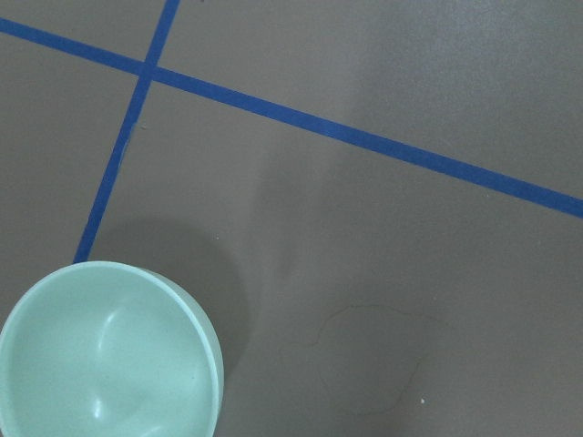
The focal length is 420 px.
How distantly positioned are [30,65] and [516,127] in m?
0.33

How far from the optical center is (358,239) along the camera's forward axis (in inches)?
10.30

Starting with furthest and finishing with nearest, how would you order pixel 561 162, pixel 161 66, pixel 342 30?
pixel 161 66, pixel 342 30, pixel 561 162

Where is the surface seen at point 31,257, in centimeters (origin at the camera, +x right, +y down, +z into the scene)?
(-18.6, 2.8, 30.3)

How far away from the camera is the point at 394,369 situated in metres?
0.26

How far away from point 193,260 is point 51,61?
0.591 ft

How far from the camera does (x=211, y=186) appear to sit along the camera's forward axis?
28.0cm

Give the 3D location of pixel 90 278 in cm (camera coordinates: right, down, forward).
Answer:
(-11.6, 3.5, 24.5)

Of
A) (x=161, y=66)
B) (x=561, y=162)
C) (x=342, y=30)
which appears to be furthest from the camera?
(x=161, y=66)

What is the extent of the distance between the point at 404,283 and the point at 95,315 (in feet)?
0.65

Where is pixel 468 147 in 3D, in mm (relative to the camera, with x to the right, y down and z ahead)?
(106, -42, 251)

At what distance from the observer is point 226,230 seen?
0.28 meters

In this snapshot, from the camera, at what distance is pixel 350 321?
0.26 m

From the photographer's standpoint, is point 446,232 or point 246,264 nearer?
point 446,232

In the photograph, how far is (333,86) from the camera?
267 millimetres

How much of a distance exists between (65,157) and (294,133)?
0.17m

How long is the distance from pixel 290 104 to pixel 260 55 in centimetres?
3.9

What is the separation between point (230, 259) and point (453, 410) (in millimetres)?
163

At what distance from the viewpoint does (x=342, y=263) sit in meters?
0.26

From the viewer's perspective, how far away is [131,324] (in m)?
0.28

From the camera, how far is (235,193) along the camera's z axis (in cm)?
27.7
